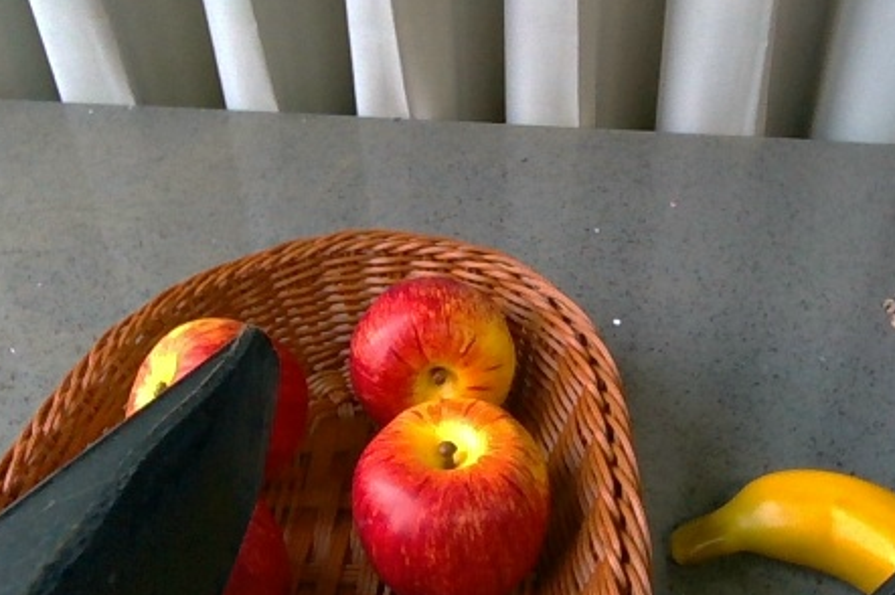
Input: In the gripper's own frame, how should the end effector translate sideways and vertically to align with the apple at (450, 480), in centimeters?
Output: To center the apple at (450, 480) on the tool axis, the gripper moves 3.3 centimeters to the left and 15.3 centimeters down.
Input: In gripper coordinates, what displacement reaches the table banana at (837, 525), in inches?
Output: In the gripper's frame, the offset from the fingertips to the table banana at (837, 525) is 4.7 inches to the right, 8.4 inches down and 5.4 inches forward.
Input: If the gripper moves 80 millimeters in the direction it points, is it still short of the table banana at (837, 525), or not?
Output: Yes
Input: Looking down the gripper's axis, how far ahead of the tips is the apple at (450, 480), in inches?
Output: 4.3 inches forward.
